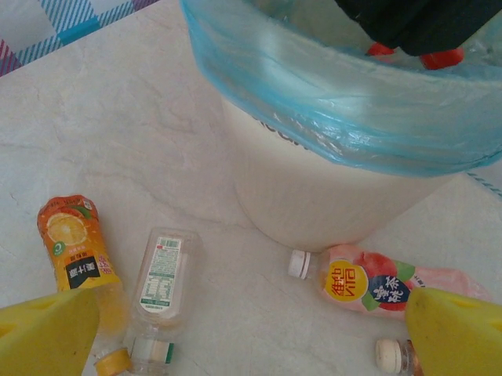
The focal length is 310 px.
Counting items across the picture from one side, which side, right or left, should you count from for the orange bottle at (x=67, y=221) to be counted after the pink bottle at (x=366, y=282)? Right
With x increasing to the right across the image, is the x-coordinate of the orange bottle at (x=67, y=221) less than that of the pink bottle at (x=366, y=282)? Yes
